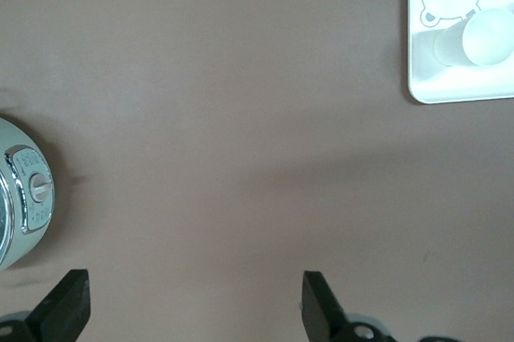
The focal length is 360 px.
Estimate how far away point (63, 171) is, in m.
0.58
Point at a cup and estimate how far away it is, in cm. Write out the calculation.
Position in the image: (479, 40)
Edge pixels: (473, 15), (473, 65)
Apparent span = 65 - 15 = 50 px
True span: about 6.5 cm
Depth = focal length * true span / apparent span = 360 * 6.5 / 50 = 46.8 cm
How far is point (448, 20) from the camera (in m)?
0.55
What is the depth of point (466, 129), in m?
0.58
